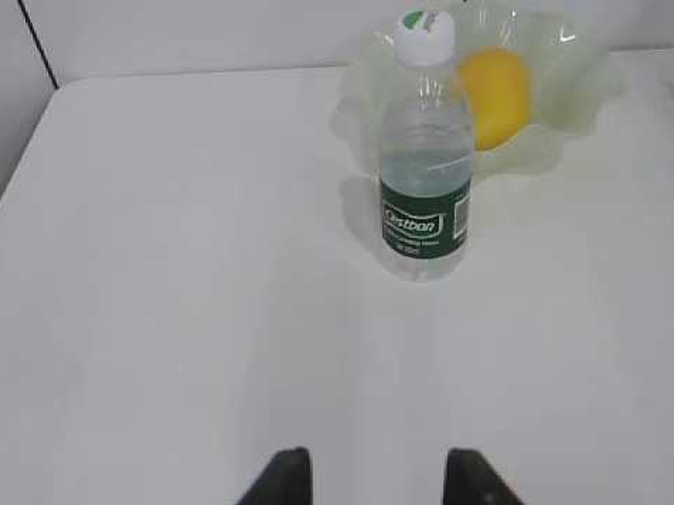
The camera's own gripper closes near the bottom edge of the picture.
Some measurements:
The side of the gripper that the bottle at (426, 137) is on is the right.
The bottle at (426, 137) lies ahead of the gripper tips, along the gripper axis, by 30.7 cm.
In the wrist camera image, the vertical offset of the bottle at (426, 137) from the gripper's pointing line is 2.4 cm up.
